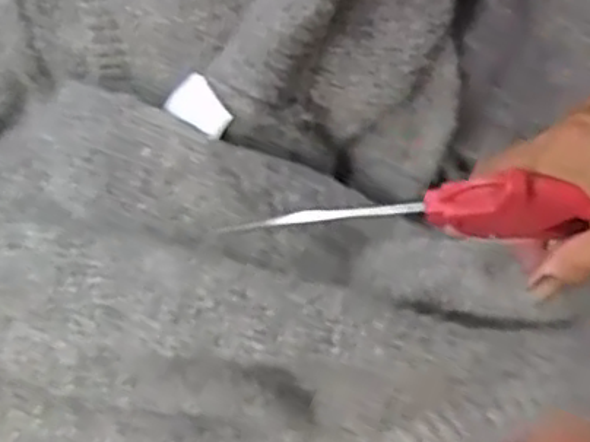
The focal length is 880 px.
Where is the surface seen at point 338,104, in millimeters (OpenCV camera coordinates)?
(23, -63, 477)

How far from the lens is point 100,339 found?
425mm

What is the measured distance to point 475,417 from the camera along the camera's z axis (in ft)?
1.48

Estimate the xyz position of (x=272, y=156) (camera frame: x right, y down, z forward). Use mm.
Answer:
(-12, -34, 466)

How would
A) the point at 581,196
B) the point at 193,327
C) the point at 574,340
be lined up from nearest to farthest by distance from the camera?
the point at 581,196
the point at 193,327
the point at 574,340

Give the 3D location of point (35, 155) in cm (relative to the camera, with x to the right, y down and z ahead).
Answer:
(-13.4, -3.4, 46.9)

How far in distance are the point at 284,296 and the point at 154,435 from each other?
0.332 ft

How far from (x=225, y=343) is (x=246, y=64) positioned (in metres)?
0.14

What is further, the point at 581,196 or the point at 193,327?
the point at 193,327

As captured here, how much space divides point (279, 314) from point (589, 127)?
0.544ft

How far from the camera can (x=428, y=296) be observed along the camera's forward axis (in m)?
0.46

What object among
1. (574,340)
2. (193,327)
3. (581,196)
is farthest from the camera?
(574,340)

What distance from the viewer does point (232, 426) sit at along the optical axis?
457 mm

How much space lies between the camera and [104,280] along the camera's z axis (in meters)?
0.43

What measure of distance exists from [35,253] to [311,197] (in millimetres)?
142

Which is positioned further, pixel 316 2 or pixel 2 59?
pixel 2 59

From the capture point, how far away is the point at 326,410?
18.53 inches

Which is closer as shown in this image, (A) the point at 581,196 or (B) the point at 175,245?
(A) the point at 581,196

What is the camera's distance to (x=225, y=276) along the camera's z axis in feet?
1.40

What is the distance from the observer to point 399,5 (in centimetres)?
45.9

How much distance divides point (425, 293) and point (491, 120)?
0.435 ft

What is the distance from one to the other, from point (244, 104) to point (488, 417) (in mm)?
204

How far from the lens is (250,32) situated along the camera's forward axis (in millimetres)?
433
